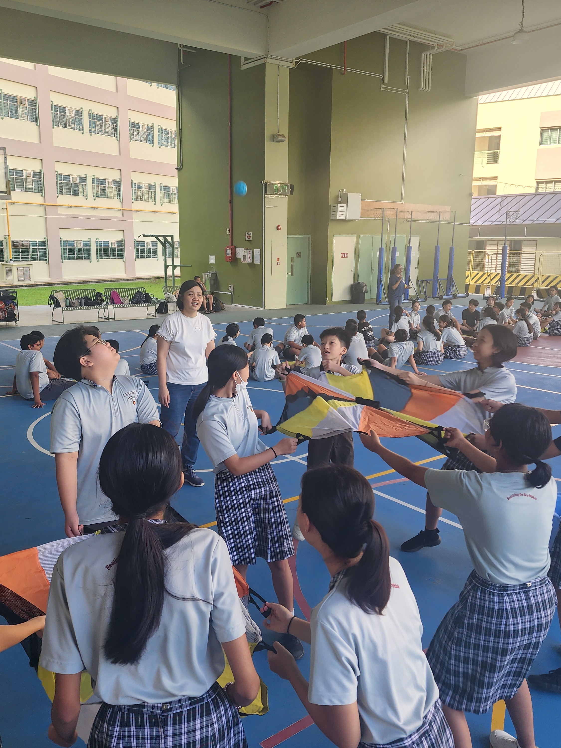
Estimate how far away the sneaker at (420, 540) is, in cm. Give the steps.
Edge pixels: (400, 547), (439, 536)
Real size parallel to the image plane ~ 26.7 cm
Apparent size = sqrt((439 - 400)**2 + (547 - 536)**2) = 41 px
Focal length ~ 660 px
Distance from the camera = focal length * real size / apparent size = 660 * 26.7 / 41 = 429.8 cm
